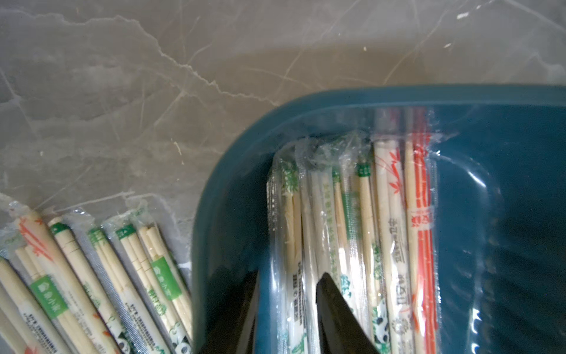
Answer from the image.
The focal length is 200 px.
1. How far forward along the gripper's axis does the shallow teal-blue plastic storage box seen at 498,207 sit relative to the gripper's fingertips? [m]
0.033 metres
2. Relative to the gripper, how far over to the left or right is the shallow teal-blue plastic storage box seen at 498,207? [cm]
Right: 12.7 centimetres
